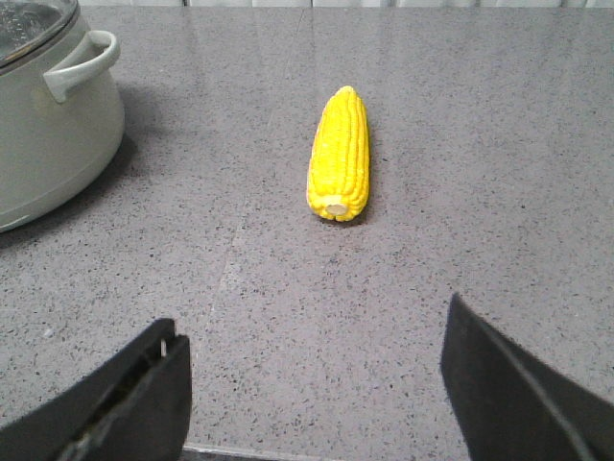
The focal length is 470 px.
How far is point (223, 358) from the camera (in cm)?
31.6
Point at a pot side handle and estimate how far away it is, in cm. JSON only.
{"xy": [78, 67], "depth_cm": 34.9}
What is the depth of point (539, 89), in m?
0.531
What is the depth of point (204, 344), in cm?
32.4
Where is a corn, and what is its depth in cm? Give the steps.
Location: (338, 178)
Opposite edges: (312, 153), (368, 153)
Apparent span = 368 - 312 = 56 px
Actual span: about 4.9 cm
Distance = focal length * actual span / apparent span = 470 * 4.9 / 56 = 41.1 cm
